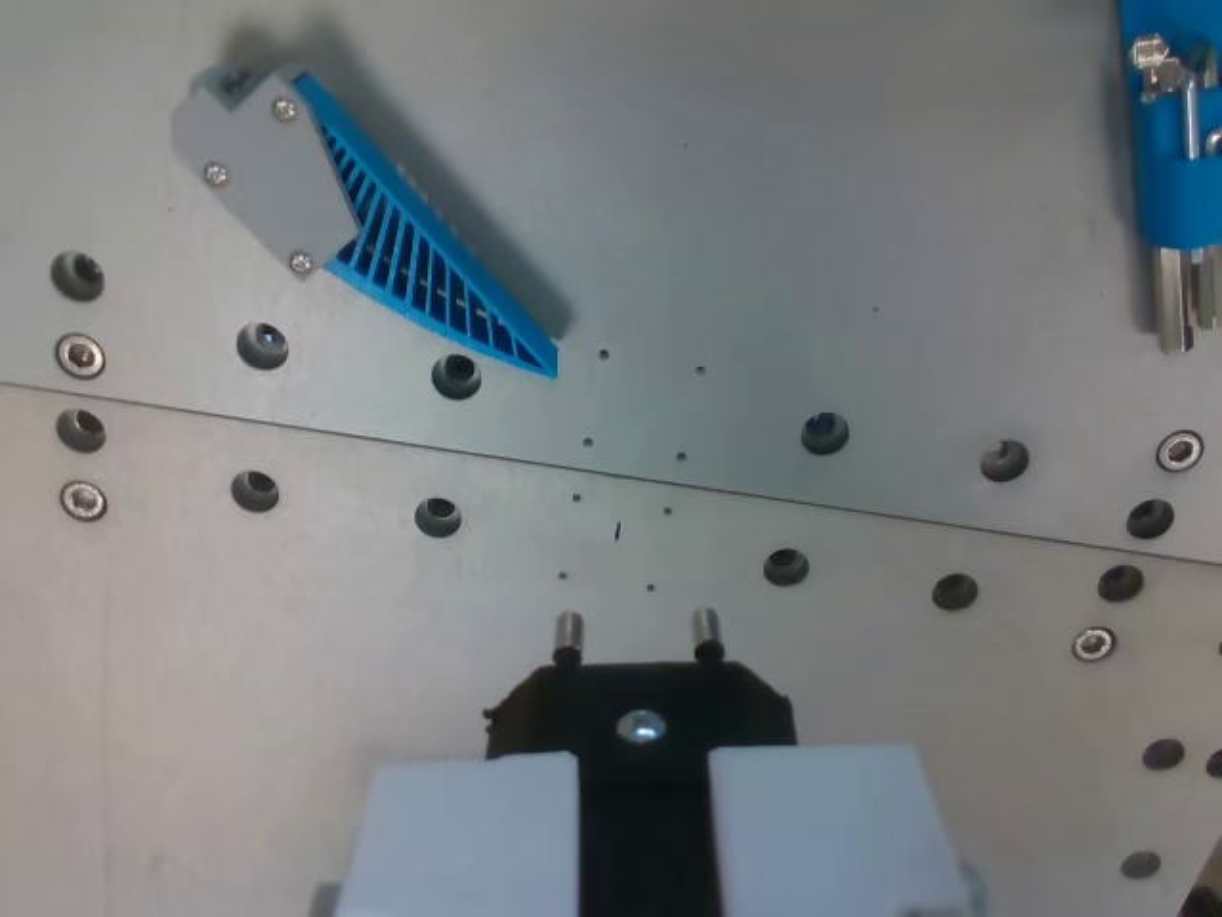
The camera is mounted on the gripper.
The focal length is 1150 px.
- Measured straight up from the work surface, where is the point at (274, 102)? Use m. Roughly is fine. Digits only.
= 0.04
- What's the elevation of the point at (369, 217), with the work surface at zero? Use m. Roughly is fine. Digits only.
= 0.03
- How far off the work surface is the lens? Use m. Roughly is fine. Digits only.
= 0.40
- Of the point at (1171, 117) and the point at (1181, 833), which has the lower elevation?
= point at (1181, 833)
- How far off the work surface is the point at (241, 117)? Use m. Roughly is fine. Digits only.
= 0.04
